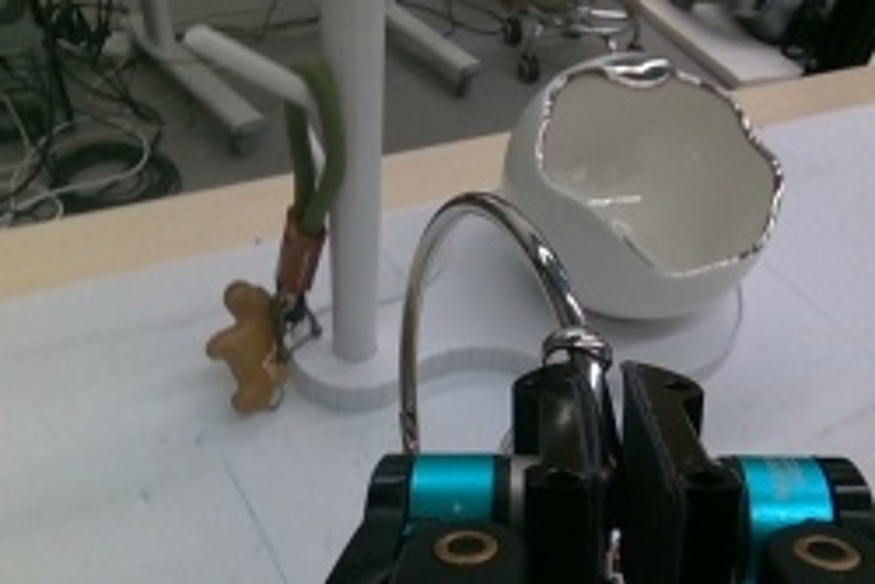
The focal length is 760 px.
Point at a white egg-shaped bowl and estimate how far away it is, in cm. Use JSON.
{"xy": [638, 166], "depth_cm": 41.5}
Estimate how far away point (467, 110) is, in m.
1.810
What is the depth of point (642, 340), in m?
0.388
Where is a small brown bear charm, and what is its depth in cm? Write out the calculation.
Location: (243, 344)
Opposite edges: (230, 286), (260, 412)
Size in the image = sqrt((260 - 230)^2 + (412 - 286)^2) = 130 px
True size: about 5.5 cm
Depth = focal length * true size / size in the image = 760 * 5.5 / 130 = 32.2 cm
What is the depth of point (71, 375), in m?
0.330
